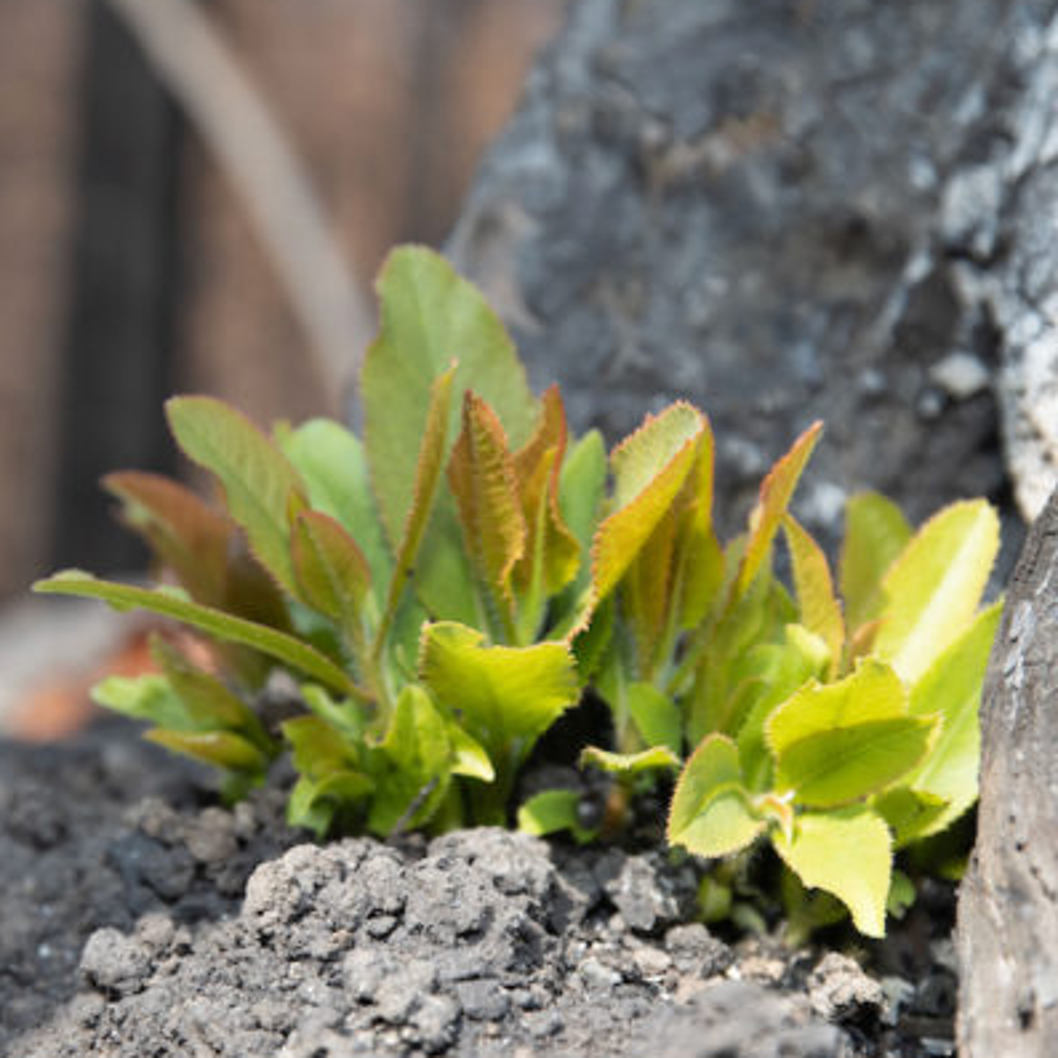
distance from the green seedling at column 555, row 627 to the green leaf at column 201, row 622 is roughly 0.061 metres
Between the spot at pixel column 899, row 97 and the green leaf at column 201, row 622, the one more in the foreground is the green leaf at column 201, row 622.
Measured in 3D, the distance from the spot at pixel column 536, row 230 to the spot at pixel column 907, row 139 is 0.072 metres.
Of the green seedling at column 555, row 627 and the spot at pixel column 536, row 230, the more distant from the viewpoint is the spot at pixel column 536, row 230.
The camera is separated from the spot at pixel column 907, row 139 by 0.418 metres.
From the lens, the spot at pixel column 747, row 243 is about 0.425 metres away.
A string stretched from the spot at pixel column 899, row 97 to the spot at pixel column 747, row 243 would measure 0.040 metres.
